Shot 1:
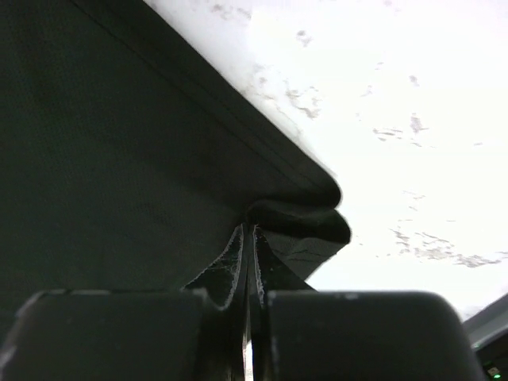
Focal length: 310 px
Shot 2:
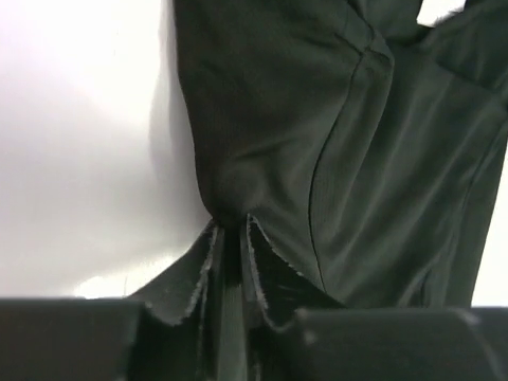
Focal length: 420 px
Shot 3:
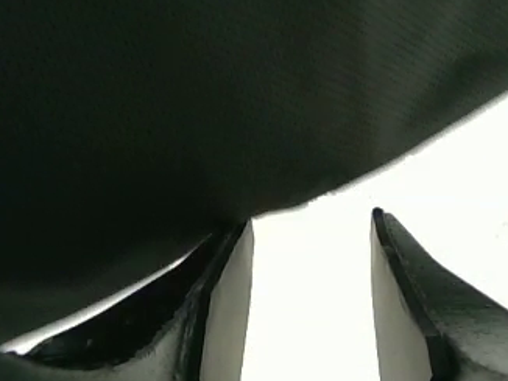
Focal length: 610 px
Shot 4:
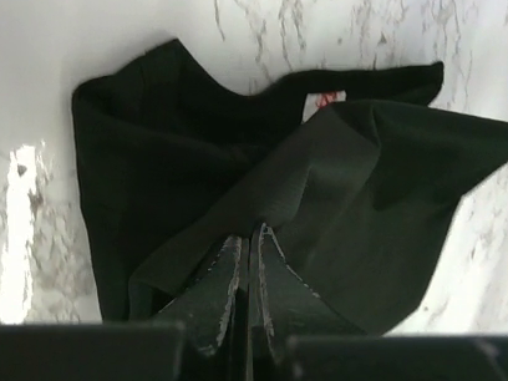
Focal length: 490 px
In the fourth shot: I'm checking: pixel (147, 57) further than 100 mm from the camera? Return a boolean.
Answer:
True
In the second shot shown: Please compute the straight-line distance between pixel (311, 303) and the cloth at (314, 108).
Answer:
Around 91 mm, point to point.
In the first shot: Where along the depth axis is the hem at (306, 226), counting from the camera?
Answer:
It's roughly 168 mm from the lens.
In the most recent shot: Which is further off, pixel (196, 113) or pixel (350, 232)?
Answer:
Pixel (350, 232) is deeper.
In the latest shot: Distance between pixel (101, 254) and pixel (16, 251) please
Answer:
My estimate is 34 mm.
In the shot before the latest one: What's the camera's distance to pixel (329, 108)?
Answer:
Somewhere near 136 mm.
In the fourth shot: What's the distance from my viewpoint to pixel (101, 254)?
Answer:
Maybe 208 mm.
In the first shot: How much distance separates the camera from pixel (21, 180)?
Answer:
That's 141 mm.
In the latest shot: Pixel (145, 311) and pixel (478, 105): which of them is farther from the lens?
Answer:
I think pixel (478, 105).
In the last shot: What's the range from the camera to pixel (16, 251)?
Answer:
Roughly 187 mm.
